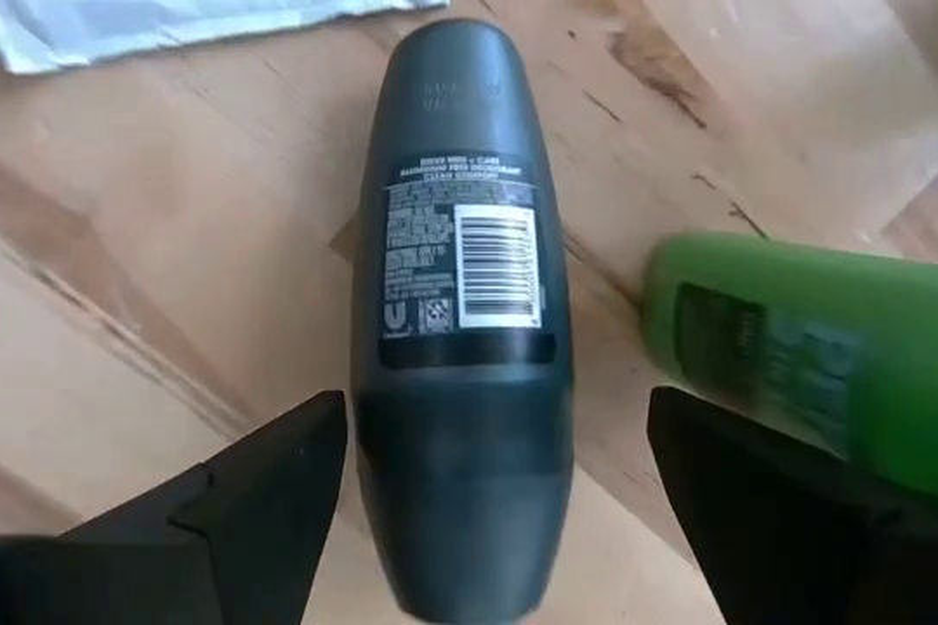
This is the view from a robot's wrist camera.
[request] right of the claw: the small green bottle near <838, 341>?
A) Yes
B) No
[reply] A) Yes
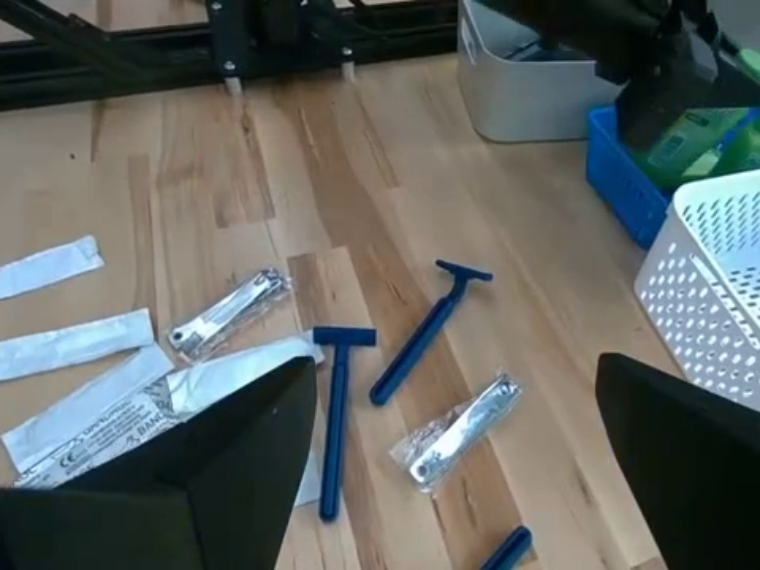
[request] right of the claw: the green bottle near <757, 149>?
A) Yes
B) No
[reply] A) Yes
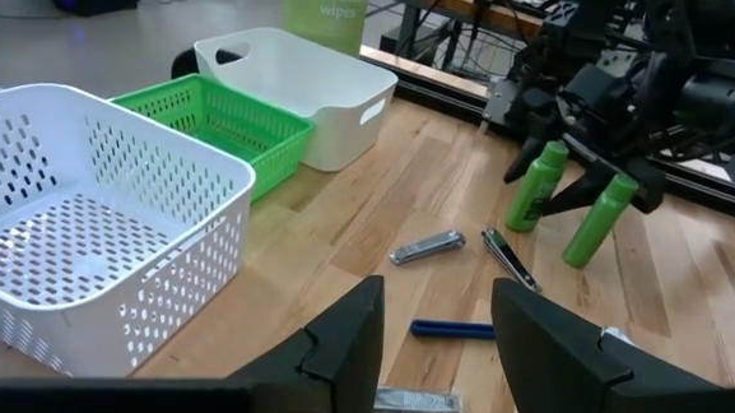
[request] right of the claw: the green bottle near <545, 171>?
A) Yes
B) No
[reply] A) Yes
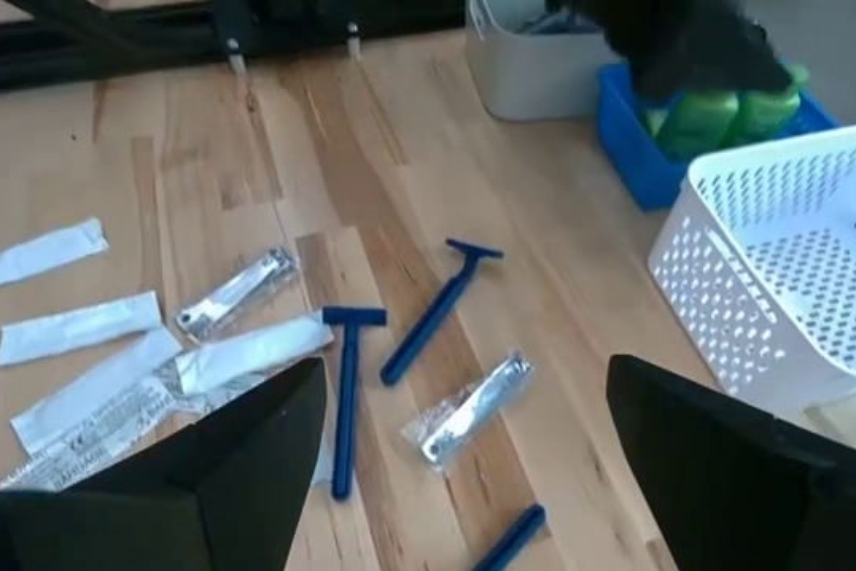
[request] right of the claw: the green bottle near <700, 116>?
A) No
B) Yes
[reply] B) Yes
